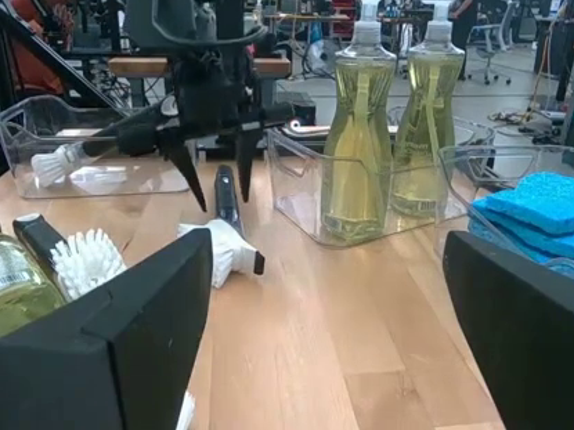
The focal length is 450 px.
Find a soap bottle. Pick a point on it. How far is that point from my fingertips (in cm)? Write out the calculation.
Where the fingertips would meet: pixel (329, 260), depth ≈ 10.9 cm
Soap bottle: pixel (357, 143), depth ≈ 48.1 cm
Forward = object depth − fingertip depth = 48.1 − 10.9 = 37.2 cm
Right of the fingertips ≈ 6.6 cm
Down from the fingertips ≈ -6.2 cm
Distance = √(forward² + right² + down²) = √(37.2² + 6.6² + (-6.2)²) = 38.3 cm
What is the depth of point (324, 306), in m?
0.407
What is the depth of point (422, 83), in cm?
51.0
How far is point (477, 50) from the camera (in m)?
4.428
